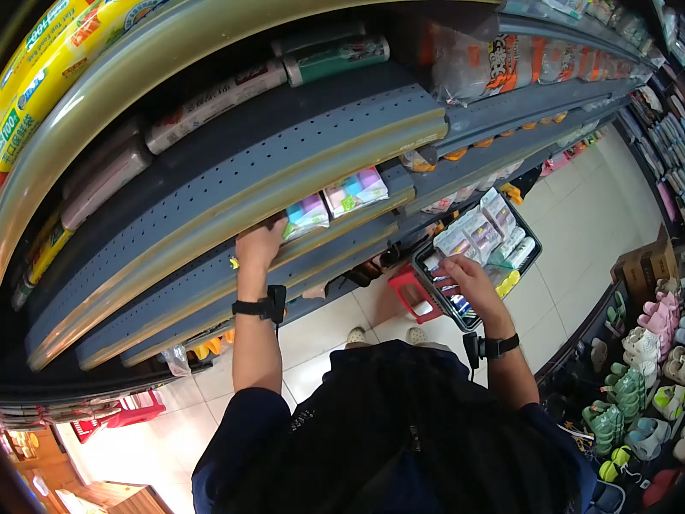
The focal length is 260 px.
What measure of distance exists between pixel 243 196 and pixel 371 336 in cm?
128.6

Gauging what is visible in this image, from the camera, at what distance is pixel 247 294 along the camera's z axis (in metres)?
0.405

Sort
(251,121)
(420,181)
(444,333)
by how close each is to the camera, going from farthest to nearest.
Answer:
(444,333)
(420,181)
(251,121)

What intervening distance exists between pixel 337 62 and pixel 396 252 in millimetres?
1034

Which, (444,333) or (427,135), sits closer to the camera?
(427,135)

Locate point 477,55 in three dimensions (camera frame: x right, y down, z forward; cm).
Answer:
(23.8, -35.4, 31.7)

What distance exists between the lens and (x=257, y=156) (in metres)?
0.325

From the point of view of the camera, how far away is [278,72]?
0.324 metres

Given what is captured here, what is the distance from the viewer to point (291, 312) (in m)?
1.377

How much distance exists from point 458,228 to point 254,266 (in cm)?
70.5

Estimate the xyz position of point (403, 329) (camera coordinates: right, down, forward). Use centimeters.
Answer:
(35.2, 42.0, 146.3)

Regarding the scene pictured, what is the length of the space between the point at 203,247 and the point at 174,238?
0.042 metres

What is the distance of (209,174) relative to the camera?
12.75 inches

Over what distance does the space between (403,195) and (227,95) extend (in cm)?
41.0

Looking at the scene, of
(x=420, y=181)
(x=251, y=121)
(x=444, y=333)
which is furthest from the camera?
(x=444, y=333)

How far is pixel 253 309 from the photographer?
40.8 cm

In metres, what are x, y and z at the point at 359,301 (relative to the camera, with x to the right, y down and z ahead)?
(0.098, 0.259, 1.508)

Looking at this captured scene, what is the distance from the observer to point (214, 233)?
310mm

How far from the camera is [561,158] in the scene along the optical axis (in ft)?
4.881

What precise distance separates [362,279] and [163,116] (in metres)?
1.180

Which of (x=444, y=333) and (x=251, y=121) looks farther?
(x=444, y=333)

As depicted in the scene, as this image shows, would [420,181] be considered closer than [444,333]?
Yes

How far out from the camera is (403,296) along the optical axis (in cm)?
141.4
